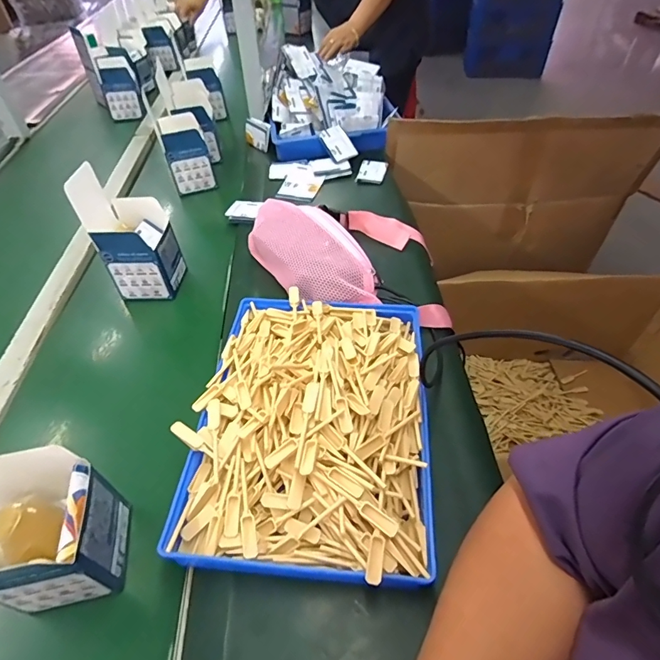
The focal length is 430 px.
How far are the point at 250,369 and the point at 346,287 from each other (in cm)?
17.0

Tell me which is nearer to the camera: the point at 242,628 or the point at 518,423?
the point at 242,628

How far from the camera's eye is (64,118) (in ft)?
3.757

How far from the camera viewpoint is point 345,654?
1.142ft

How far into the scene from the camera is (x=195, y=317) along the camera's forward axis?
27.32 inches

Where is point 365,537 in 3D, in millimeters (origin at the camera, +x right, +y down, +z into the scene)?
(30, 174, 362)

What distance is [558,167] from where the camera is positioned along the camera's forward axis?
3.190 ft

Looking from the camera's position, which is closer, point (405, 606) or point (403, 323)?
point (405, 606)

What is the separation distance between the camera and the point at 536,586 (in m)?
0.304

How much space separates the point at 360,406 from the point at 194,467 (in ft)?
0.565

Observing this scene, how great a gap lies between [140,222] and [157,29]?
1.073m

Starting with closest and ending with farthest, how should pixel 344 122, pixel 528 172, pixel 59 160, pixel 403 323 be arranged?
1. pixel 403 323
2. pixel 344 122
3. pixel 528 172
4. pixel 59 160

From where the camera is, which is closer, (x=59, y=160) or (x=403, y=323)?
(x=403, y=323)

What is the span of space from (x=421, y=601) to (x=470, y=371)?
0.684m

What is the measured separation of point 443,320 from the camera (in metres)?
0.575

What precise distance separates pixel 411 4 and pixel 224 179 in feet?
3.007

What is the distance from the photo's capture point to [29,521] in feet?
1.122

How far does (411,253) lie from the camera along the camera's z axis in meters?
0.697

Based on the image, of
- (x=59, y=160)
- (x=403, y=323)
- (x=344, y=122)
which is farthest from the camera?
(x=59, y=160)

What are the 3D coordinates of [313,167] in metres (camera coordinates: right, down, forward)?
(-0.034, -0.328, 0.873)

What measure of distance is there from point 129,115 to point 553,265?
1.226 meters

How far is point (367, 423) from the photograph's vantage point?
43.3 centimetres

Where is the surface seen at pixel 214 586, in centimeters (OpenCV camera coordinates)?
(-10.3, 22.8, 38.3)
